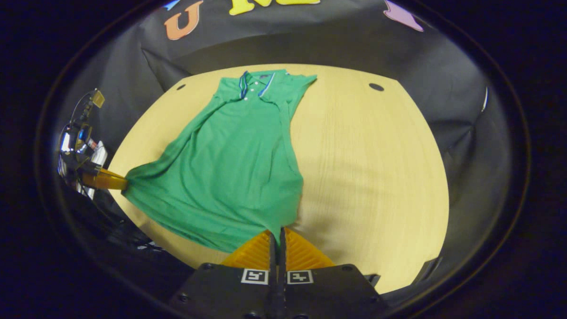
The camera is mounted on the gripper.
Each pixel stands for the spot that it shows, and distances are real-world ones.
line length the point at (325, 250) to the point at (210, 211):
0.191m
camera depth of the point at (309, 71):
0.460m
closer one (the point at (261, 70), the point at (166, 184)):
the point at (166, 184)
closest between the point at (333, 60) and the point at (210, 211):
the point at (210, 211)
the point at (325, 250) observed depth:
0.176m
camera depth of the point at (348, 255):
0.165m
